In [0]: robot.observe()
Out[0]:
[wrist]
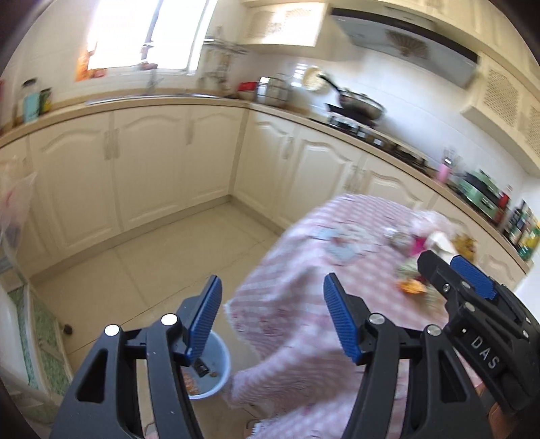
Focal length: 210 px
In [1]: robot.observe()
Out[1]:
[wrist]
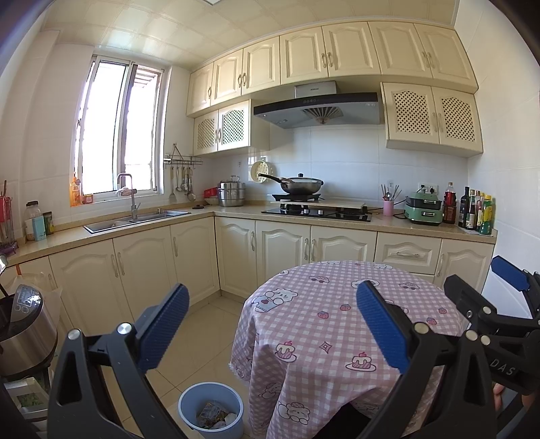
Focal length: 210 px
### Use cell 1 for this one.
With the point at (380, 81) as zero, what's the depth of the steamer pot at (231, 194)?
89.2 cm

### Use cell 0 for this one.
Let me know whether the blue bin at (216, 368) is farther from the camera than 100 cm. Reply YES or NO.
NO

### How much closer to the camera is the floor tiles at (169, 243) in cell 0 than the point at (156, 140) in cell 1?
61.9 cm

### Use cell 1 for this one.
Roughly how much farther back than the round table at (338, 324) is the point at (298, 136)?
138.6 cm

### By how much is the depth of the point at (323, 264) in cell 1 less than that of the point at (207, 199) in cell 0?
67.8 cm

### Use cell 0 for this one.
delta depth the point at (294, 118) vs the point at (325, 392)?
85.5 cm

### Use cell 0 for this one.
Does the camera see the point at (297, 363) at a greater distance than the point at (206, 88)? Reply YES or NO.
NO

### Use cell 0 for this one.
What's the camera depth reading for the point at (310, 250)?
27.3 cm

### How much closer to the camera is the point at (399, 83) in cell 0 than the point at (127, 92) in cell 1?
27.3 cm

